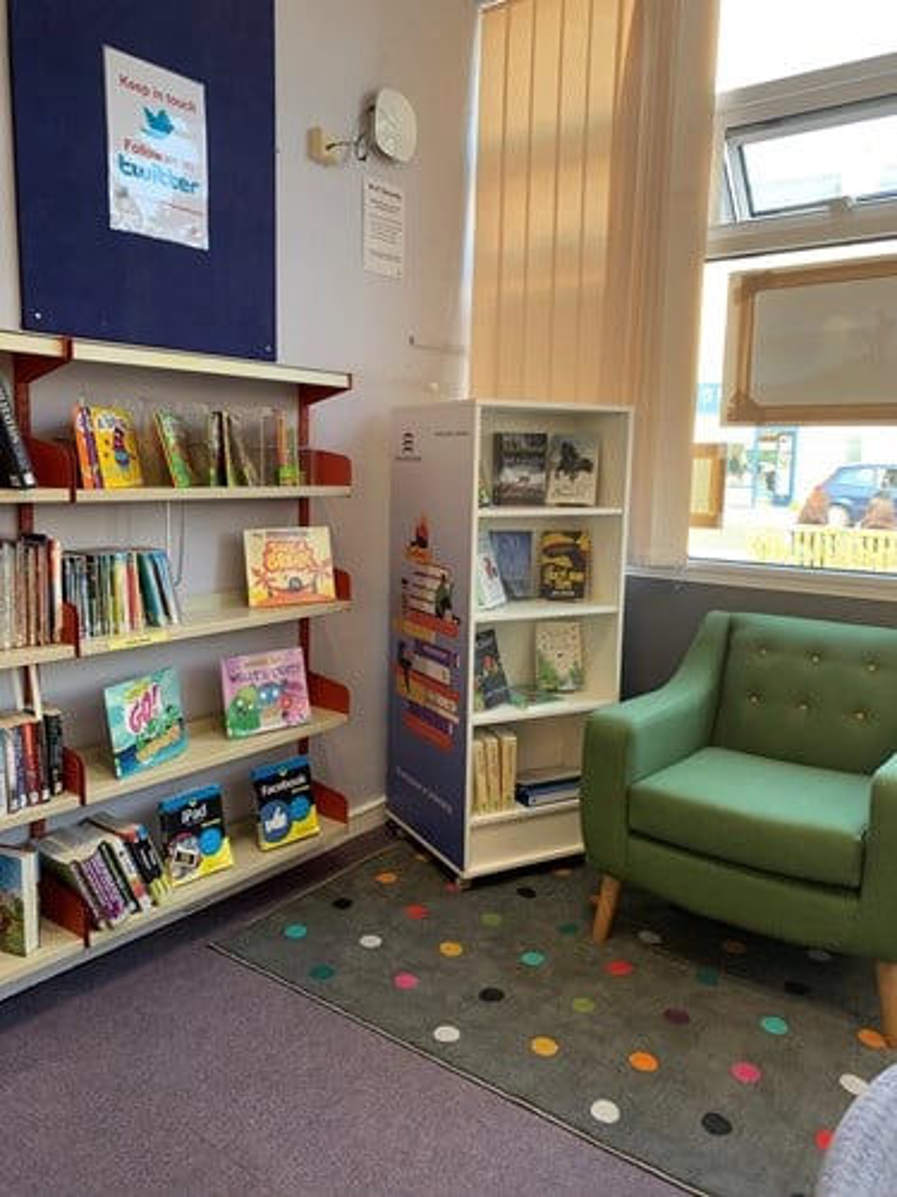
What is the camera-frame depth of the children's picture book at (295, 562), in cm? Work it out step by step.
Edge pixels: (244, 568), (334, 568)
Real size parallel to the image plane ≈ 26.0 cm
Size in pixels = 334 - 244 = 90 px
Focal length ≈ 900 px
Depth = focal length · real size / size in pixels = 900 · 26.0 / 90 = 260.0 cm
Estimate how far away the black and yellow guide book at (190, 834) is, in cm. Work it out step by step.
Edge pixels: (187, 790), (201, 878)
Real size parallel to the image plane ≈ 23.6 cm
Size in pixels = √((201 - 187)² + (878 - 790)²) = 89 px
Depth = focal length · real size / size in pixels = 900 · 23.6 / 89 = 238.7 cm
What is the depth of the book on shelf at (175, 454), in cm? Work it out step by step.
Edge pixels: (165, 411), (184, 488)
Real size parallel to the image plane ≈ 20.0 cm
Size in pixels = √((184 - 165)² + (488 - 411)²) = 79 px
Depth = focal length · real size / size in pixels = 900 · 20.0 / 79 = 227.8 cm
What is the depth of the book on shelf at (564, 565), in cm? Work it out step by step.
Edge pixels: (564, 529), (564, 601)
Real size parallel to the image plane ≈ 23.6 cm
Size in pixels = 601 - 529 = 72 px
Depth = focal length · real size / size in pixels = 900 · 23.6 / 72 = 295.0 cm
